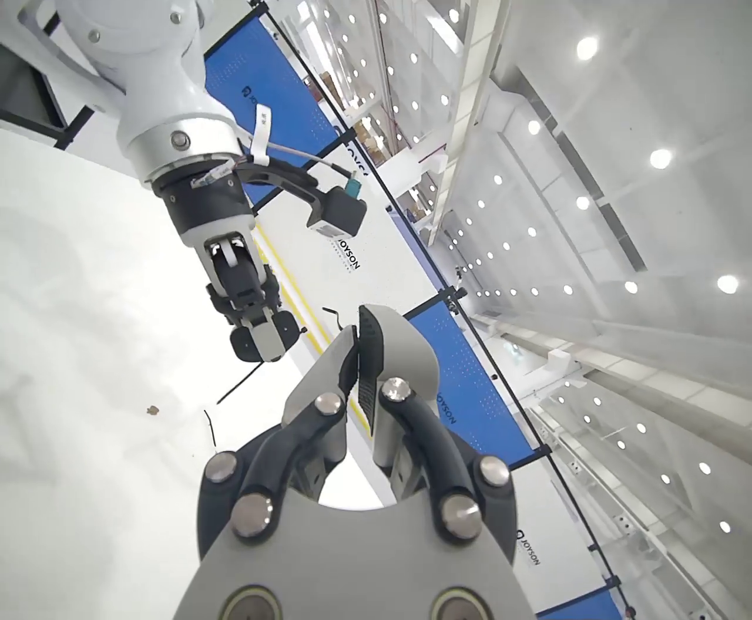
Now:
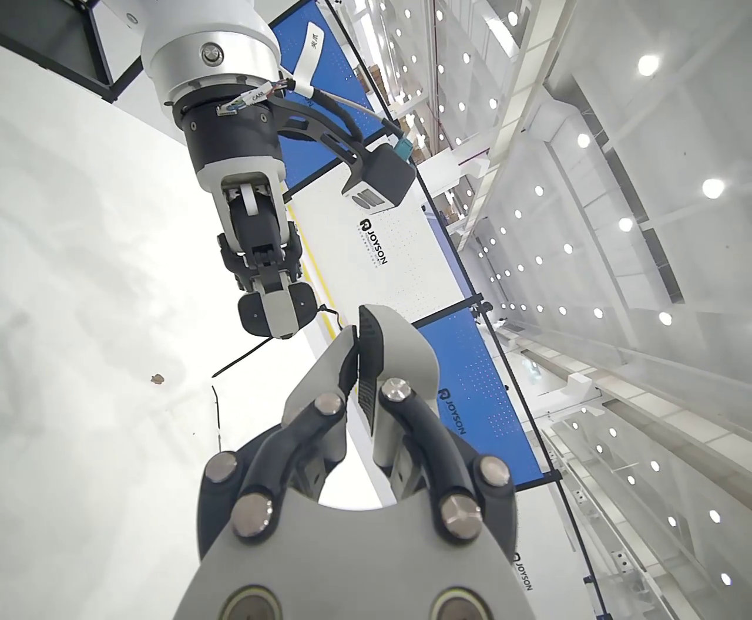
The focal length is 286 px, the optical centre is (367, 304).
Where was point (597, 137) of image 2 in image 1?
[547, 122]
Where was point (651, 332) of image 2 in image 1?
[620, 302]
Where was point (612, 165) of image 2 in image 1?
[563, 147]
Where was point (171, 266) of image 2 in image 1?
[151, 305]
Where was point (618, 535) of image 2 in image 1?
[617, 500]
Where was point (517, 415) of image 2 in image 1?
[502, 398]
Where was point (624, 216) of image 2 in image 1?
[580, 195]
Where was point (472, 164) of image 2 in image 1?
[431, 161]
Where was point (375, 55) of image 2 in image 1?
[325, 62]
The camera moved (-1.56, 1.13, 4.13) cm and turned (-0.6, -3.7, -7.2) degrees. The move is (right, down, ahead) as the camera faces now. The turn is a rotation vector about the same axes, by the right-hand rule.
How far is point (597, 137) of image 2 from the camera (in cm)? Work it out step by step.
Same point in image 1: (547, 122)
Lens distortion: too large to triangulate
Depth by eye: about 338.9 cm
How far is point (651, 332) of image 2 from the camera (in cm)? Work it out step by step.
Same point in image 1: (620, 302)
Lens distortion: too large to triangulate
Depth by eye: about 374.3 cm
